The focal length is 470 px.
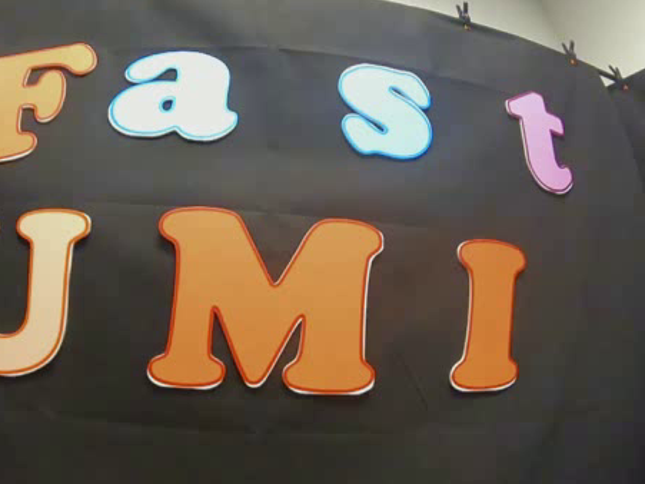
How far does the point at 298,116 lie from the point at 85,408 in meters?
0.68

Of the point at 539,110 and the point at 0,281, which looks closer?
the point at 0,281

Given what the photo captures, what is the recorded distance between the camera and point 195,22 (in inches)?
34.21

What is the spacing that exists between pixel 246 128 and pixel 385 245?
331mm

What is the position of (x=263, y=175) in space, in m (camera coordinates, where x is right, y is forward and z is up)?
(-0.094, 0.754, 0.127)

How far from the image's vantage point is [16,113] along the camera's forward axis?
26.96 inches

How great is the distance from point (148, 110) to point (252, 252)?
353 millimetres

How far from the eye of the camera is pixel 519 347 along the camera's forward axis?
766mm

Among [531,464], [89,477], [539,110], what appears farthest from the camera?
[539,110]

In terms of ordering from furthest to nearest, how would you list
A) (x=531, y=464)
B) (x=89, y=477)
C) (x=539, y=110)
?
(x=539, y=110) → (x=531, y=464) → (x=89, y=477)

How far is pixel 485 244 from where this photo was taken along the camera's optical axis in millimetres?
802

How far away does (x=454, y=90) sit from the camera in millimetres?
928

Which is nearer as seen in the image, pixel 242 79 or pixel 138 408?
pixel 138 408

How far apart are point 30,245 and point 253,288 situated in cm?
36.8

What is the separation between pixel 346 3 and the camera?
977mm

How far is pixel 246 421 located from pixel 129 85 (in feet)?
2.33

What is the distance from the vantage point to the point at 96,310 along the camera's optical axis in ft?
2.03

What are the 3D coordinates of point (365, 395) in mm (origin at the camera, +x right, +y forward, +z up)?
(78, 687, -270)

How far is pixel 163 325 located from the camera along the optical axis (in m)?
0.64

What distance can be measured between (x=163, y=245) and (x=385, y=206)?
0.38m

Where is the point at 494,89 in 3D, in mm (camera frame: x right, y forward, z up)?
(419, 965, 403)

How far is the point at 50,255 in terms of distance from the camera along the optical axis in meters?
0.61

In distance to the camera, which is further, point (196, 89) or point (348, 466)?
point (196, 89)
